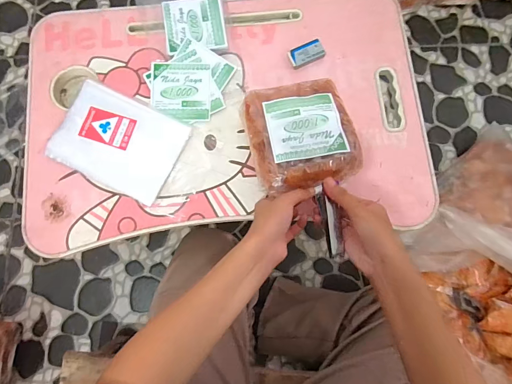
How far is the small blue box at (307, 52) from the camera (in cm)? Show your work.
Edge pixels: (290, 61), (323, 47)
Actual span ≈ 5.6 cm
Apparent span = √((323 - 290)² + (61 - 47)²) = 36 px
Focal length ≈ 320 px
Depth = focal length × actual span / apparent span = 320 × 5.6 / 36 = 49.8 cm
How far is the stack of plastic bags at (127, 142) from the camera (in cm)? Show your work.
Edge pixels: (64, 116), (171, 171)
Actual span ≈ 18.0 cm
Apparent span = √((171 - 64)² + (171 - 116)²) = 120 px
Depth = focal length × actual span / apparent span = 320 × 18.0 / 120 = 48.0 cm
